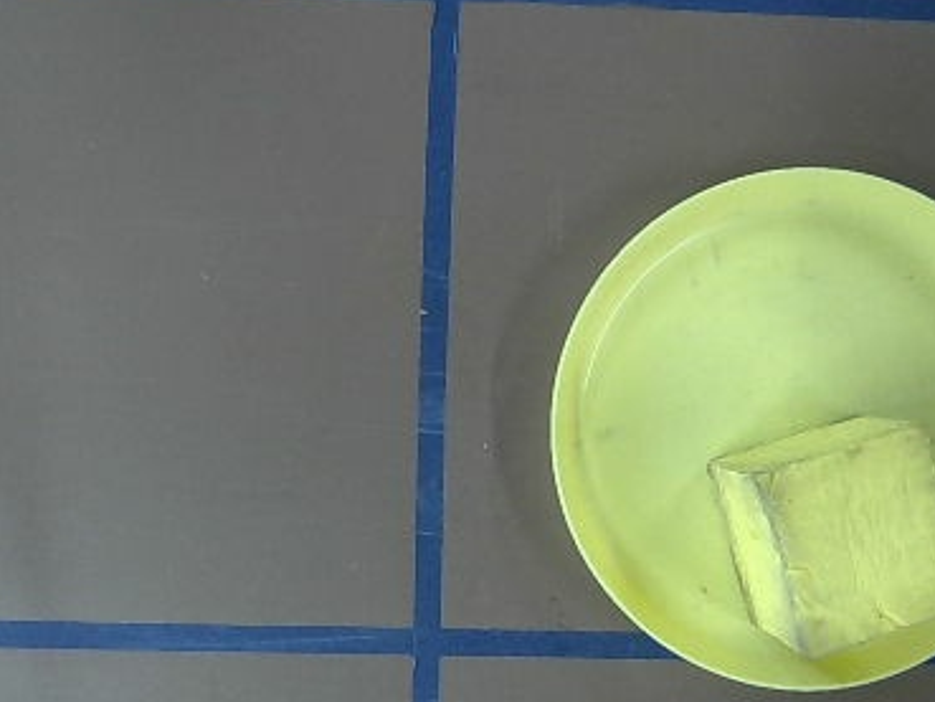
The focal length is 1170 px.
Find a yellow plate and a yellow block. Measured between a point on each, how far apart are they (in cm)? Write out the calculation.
Yellow plate: at (667, 366), depth: about 42.6 cm
Yellow block: at (842, 530), depth: about 37.1 cm
Difference across the image: about 7.1 cm
Depth difference = 42.6 - 37.1 = 5.5 cm
Distance = sqrt(difference across the image^2 + depth difference^2) = sqrt(7.1^2 + 5.5^2) = 9.0 cm
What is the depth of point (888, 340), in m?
0.430
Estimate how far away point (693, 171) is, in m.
0.428
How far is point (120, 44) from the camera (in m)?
0.417
